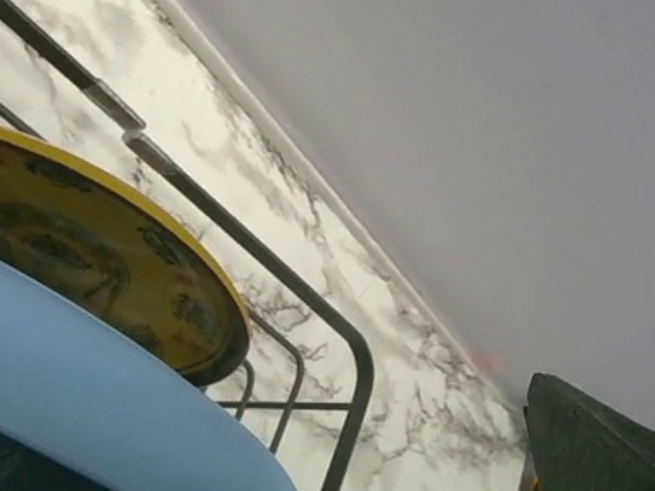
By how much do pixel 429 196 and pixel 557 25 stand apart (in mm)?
152

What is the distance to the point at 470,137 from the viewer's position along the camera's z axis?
0.41 metres

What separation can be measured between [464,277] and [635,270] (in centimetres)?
12.3

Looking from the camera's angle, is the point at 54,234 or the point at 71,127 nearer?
the point at 54,234

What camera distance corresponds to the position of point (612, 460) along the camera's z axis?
95mm

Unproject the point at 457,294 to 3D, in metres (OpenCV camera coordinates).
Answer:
(0.102, 0.039, 0.529)

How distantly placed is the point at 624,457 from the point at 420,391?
437mm

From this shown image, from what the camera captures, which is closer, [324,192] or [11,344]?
[11,344]

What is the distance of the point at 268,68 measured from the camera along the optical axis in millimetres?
425

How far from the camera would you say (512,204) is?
0.43 metres

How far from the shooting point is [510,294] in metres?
0.51

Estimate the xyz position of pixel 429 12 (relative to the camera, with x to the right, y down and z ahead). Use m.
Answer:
(0.052, -0.118, 0.354)

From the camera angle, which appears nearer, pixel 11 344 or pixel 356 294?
pixel 11 344

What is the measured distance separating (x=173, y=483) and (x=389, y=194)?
369 mm

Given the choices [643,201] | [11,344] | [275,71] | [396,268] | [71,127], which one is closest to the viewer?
[11,344]

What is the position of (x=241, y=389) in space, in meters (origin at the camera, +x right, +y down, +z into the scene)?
(-0.050, 0.084, 0.389)

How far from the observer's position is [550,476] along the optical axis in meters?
0.13

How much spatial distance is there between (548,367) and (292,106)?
0.31 meters

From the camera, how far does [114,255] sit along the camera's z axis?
0.24m

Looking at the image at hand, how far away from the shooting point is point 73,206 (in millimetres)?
215

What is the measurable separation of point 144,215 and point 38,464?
0.11 metres

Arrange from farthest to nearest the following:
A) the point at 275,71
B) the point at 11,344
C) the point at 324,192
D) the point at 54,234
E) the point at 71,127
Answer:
the point at 324,192
the point at 275,71
the point at 71,127
the point at 54,234
the point at 11,344

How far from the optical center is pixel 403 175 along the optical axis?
1.481 ft
